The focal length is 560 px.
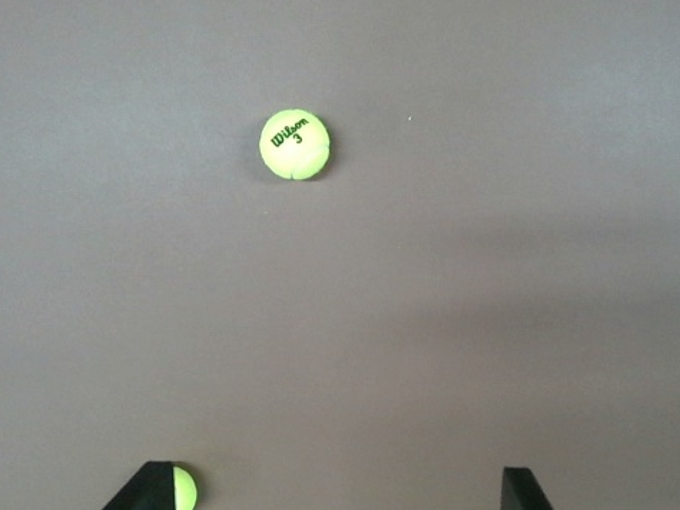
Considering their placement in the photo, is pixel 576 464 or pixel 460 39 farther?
pixel 576 464

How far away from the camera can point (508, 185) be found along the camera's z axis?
601 mm

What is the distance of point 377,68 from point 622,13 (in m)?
0.262

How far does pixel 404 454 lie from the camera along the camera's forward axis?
64.9 centimetres

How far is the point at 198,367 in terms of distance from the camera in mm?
638

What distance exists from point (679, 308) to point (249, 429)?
521mm

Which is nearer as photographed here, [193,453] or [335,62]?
[335,62]

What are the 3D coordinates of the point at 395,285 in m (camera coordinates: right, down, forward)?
(0.063, 0.035, 0.620)

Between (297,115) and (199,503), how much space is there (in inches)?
18.44

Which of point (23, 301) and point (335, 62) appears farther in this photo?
point (23, 301)

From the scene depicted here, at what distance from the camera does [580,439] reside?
64.1cm

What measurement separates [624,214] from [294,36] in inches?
15.96

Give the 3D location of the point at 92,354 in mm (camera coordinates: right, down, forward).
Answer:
(-280, 114, 638)

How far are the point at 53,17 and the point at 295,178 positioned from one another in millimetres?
293

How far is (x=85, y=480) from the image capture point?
2.171 feet

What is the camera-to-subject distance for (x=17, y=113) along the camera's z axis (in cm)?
60.2

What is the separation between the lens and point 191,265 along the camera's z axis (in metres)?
0.622

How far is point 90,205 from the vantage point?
61.4cm

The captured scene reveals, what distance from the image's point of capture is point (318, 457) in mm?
652

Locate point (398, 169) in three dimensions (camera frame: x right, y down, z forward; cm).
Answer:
(6.4, -9.1, 60.1)

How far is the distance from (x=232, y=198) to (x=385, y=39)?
0.231 m
